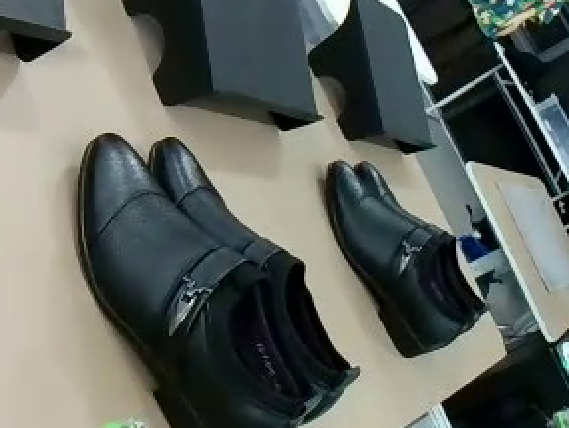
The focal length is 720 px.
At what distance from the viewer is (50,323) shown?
46.8 cm

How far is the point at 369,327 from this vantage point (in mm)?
843

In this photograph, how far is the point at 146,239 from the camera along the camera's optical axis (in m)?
0.51

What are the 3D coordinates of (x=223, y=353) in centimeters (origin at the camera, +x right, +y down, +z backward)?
(-4.2, 9.3, -47.8)

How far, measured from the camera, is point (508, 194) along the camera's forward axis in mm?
2356

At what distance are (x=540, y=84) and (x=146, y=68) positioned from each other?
4.60 meters

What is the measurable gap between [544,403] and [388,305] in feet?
4.51

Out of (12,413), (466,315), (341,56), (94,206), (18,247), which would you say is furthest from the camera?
(341,56)

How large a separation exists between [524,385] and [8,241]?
1864mm

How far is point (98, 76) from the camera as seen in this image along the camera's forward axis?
646 millimetres

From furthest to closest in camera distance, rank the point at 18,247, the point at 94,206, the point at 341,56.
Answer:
1. the point at 341,56
2. the point at 94,206
3. the point at 18,247

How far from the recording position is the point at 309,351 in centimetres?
53.3

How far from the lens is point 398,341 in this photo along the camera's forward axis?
0.87 meters

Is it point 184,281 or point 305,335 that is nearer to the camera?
point 184,281

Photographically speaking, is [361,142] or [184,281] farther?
[361,142]

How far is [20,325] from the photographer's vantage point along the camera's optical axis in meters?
0.45

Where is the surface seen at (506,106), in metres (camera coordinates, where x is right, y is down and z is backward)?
(1.562, -0.771, -4.912)

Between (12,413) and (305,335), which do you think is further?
(305,335)

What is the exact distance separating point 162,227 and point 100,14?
0.29m

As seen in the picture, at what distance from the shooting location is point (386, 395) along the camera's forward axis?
2.610 feet

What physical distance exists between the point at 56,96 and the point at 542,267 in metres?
2.02

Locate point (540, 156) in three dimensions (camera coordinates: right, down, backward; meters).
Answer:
(1.736, -0.402, -4.699)

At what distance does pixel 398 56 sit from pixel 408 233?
40.9 centimetres
